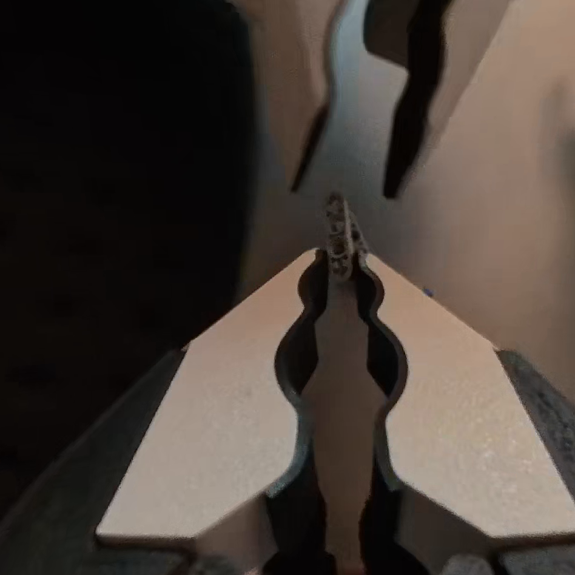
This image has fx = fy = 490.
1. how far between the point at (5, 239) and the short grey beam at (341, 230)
about 10.4 cm
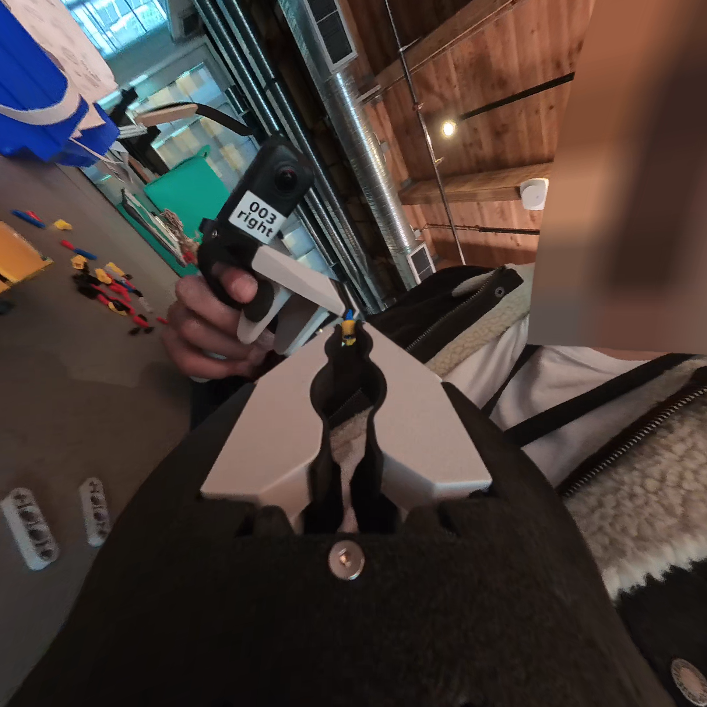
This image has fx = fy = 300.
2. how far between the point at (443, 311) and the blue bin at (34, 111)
about 45.2 cm
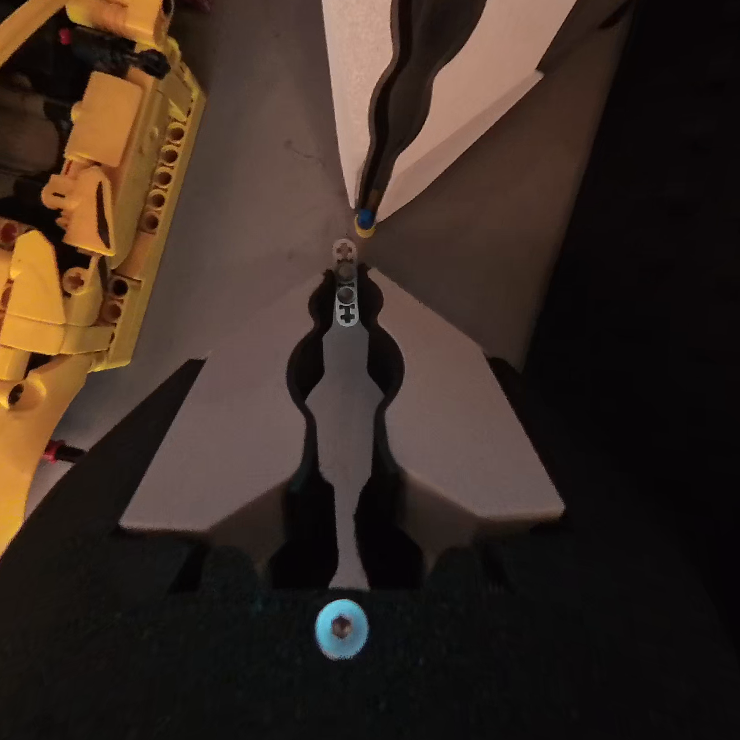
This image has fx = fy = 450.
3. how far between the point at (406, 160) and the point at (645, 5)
about 11.5 cm
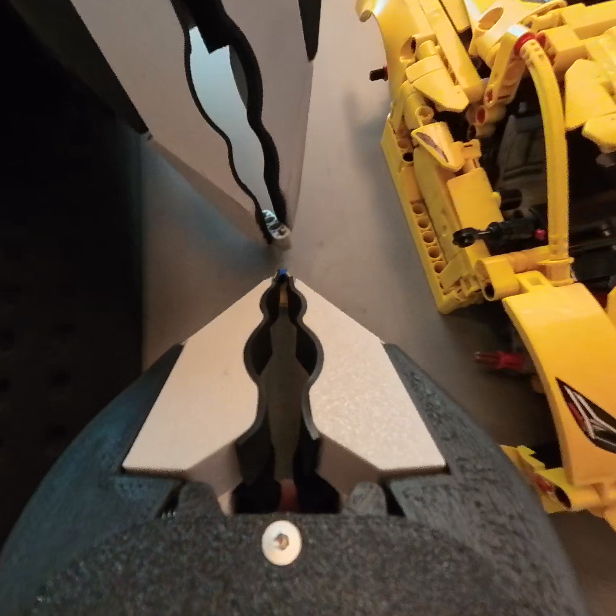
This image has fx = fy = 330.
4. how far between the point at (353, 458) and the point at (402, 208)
about 14.0 cm
